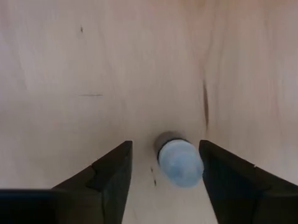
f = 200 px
Figure out whether the spot at 254,47 or the small bottle at 179,162 is nearer the camera.
Answer:
the small bottle at 179,162
Depth reading at the spot at 148,66? In inches, please.
Answer:
about 4.5 inches
From where this photo was taken, how far away is the spot at 158,30? In inches, please.
Answer:
about 4.5 inches
Estimate depth: the spot at 248,135. In inches, please.
Answer:
about 4.7 inches
